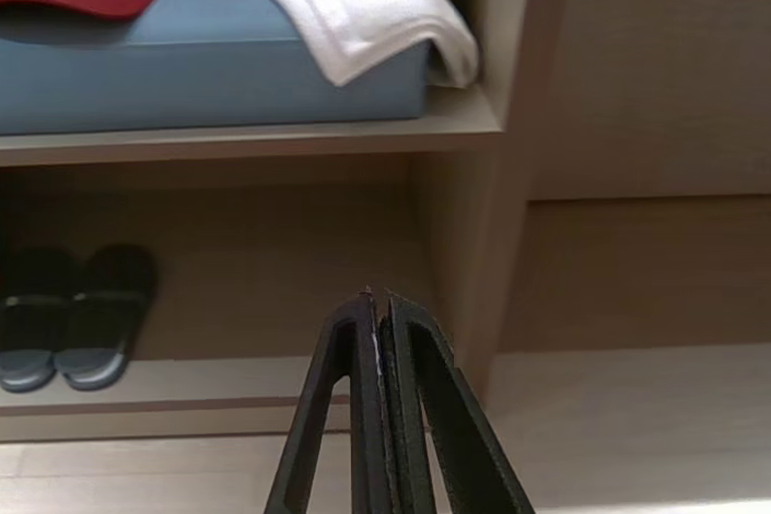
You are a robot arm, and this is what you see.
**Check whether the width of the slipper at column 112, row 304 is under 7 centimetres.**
no

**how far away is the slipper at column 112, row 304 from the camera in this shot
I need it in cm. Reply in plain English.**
Around 99.0 centimetres.

